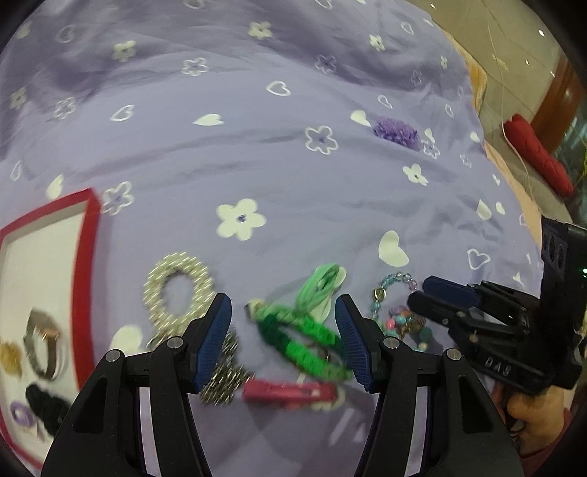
**Question:** Distance of the point at x=449, y=291 from the lens? Measure in centimetres.
**Answer:** 16.0 centimetres

**Question:** Determine the distance from the point at x=337, y=388 to the point at x=403, y=103. Measure in centimetres.
**Answer:** 55.0 centimetres

**Question:** Please report the distance between the lens and the point at x=126, y=257. Measure in centimetres.
**Answer:** 16.2 centimetres

